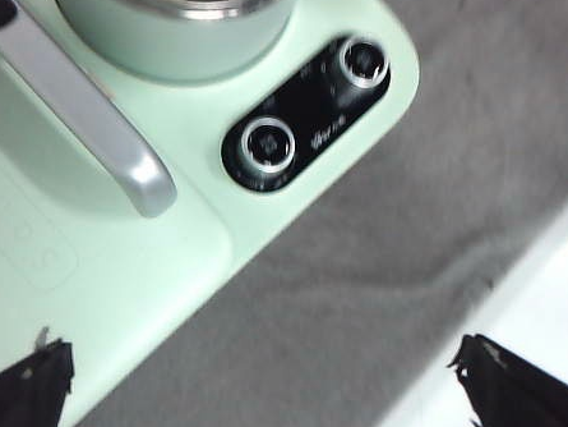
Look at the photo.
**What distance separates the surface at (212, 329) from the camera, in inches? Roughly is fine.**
I'd say 15 in.

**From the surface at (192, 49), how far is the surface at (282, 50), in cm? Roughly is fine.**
8 cm

